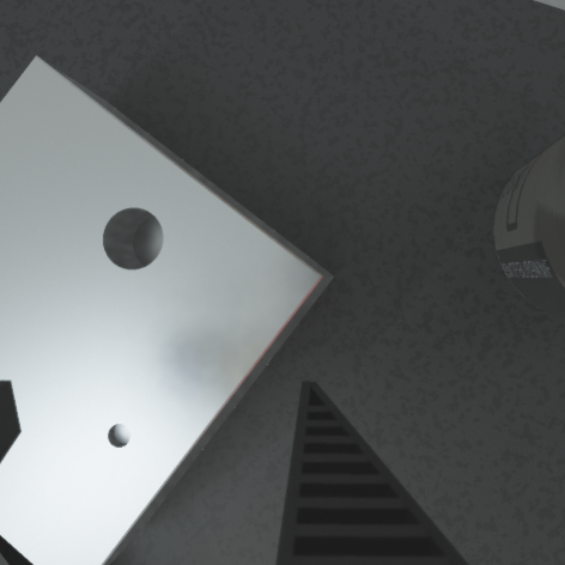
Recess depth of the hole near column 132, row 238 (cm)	1.7
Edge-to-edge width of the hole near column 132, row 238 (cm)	1.6
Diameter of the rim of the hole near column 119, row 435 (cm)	0.6
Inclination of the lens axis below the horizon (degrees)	80
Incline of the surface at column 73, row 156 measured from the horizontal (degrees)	0
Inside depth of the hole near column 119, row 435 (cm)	0.3
